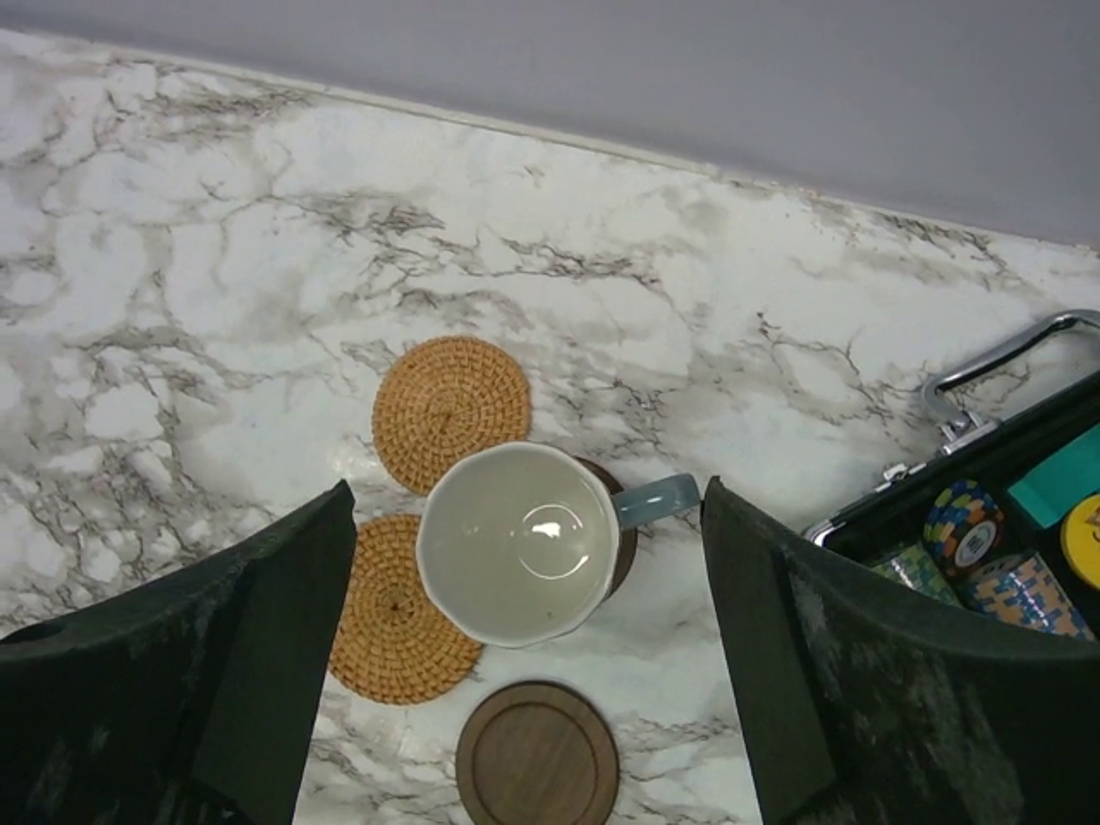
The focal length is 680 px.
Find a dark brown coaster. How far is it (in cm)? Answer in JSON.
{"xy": [537, 757], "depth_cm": 36.4}
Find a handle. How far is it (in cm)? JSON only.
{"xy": [659, 499], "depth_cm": 28.0}
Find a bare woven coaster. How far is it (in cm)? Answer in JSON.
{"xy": [452, 399], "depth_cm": 40.7}
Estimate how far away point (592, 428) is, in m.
0.397
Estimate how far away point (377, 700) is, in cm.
38.3
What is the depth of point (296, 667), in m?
0.116
